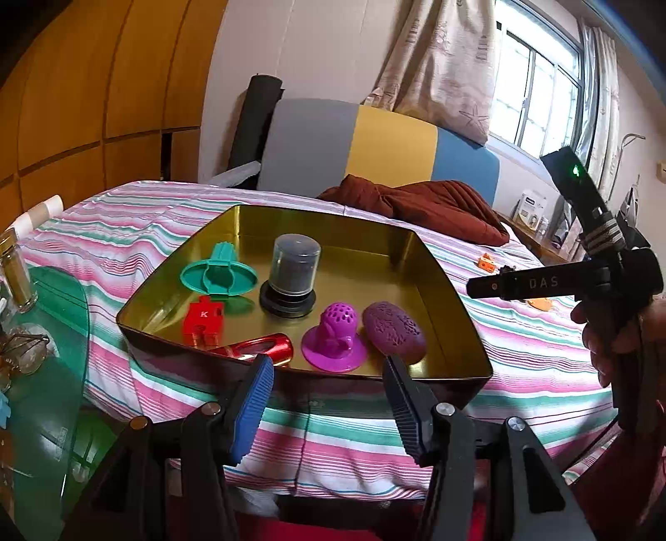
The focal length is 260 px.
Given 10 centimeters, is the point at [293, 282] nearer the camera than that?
nope
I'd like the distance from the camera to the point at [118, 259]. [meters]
0.272 meters
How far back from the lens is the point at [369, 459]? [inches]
5.8 inches
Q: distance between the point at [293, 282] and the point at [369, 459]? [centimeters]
15.8 centimeters
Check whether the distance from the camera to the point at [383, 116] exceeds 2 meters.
nope
